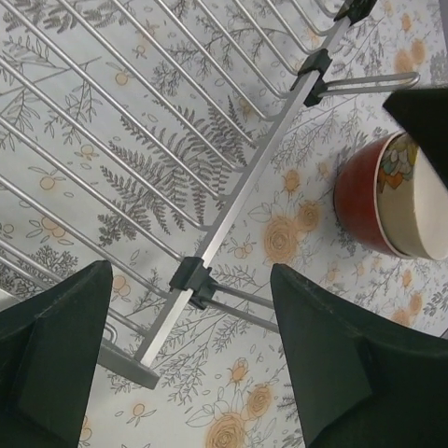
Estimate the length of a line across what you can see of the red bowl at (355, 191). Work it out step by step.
Physical size: about 9.1 cm
Edge pixels: (363, 147), (372, 248)
Size in the image = sqrt((372 - 363)^2 + (248 - 147)^2) = 101 px
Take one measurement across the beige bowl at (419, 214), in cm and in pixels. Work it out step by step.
Physical size: about 10.2 cm
Edge pixels: (381, 157), (444, 257)
Size in the image = sqrt((444 - 381)^2 + (257 - 157)^2) = 118 px
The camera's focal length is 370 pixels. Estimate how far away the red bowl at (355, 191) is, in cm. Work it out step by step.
Depth = focal length * physical size / size in the image = 370 * 9.1 / 101 = 33.3 cm
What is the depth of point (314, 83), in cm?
24.6
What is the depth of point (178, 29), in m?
0.271
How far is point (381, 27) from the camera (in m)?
0.403
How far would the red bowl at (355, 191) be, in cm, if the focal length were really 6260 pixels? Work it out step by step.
Depth = focal length * physical size / size in the image = 6260 * 9.1 / 101 = 564.0 cm
